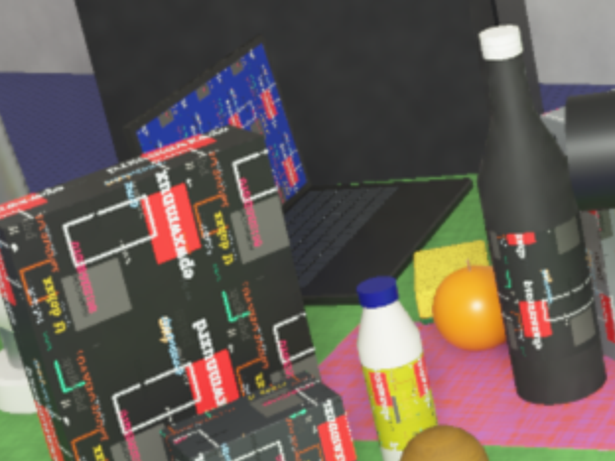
| depth of pixel (95, 201) (m) | 1.2 |
| measured depth of the bottle near (393, 369) (m) | 1.2 |
| nearer the camera, pixel (320, 320) or the box near (261, 460) | box near (261, 460) |
| estimated depth of pixel (42, 387) (m) | 1.2 |
| pixel (485, 308) z-depth (m) | 1.4 |
